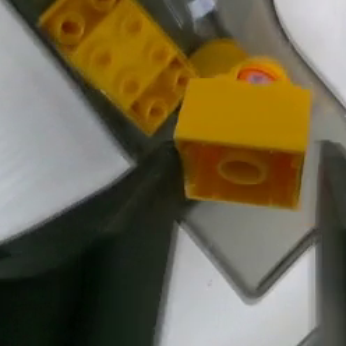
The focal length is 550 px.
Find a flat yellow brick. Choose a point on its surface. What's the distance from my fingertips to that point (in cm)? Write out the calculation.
Where the fingertips would meet: pixel (234, 155), depth ≈ 14.9 cm
Flat yellow brick: pixel (115, 43), depth ≈ 20.0 cm
Ahead = object depth − fingertip depth = 20.0 − 14.9 = 5.1 cm
Right of the fingertips ≈ -4.6 cm
Down from the fingertips ≈ -3.5 cm
Straight-line distance = √(ahead² + right² + down²) = √(5.1² + (-4.6)² + (-3.5)²) = 7.7 cm
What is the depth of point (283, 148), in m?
0.13
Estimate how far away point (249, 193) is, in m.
0.14
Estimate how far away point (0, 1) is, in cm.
19.5
